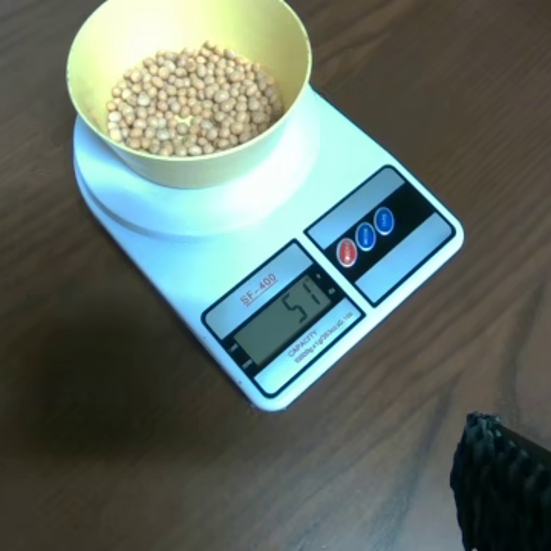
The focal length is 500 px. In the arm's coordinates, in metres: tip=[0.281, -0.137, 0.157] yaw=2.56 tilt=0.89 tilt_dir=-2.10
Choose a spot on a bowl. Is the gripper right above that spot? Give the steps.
Bowl: at (135, 28)
Going straight down, the gripper lands at: (241, 483)
Offset right in the image ≈ -0.055 m
Offset up in the image ≈ 0.226 m
Image right, in the arm's axes = (cos(yaw), sin(yaw)) = (cos(2.56), sin(2.56)) = (-0.836, 0.549)
Image up, in the arm's axes = (-sin(yaw), cos(yaw)) = (-0.549, -0.836)
Move = offset right · image right + offset up · image up = -0.055 · (-0.836, 0.549) + 0.226 · (-0.549, -0.836) = (-0.078, -0.219) m
Goal = tip + move = (0.281, -0.137) + (-0.078, -0.219) = (0.203, -0.356) m
Length of the move = √((-0.078)² + (-0.219)²) = 0.232 m
Lined up (within 0.02 m)? 0.232 ≥ 0.02, so no
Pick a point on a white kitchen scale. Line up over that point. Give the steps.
White kitchen scale: at (285, 254)
Going straight down, the gripper lands at: (241, 483)
Offset right in the image ≈ 0.025 m
Offset up in the image ≈ 0.112 m
Image right, in the arm's axes = (cos(yaw), sin(yaw)) = (cos(2.56), sin(2.56)) = (-0.836, 0.549)
Image up, in the arm's axes = (-sin(yaw), cos(yaw)) = (-0.549, -0.836)
Move = offset right · image right + offset up · image up = 0.025 · (-0.836, 0.549) + 0.112 · (-0.549, -0.836) = (-0.082, -0.080) m
Goal = tip + move = (0.281, -0.137) + (-0.082, -0.080) = (0.199, -0.217) m
Length of the move = √((-0.082)² + (-0.080)²) = 0.115 m
Already lined up (within 0.02 m)? 0.115 ≥ 0.02, so no
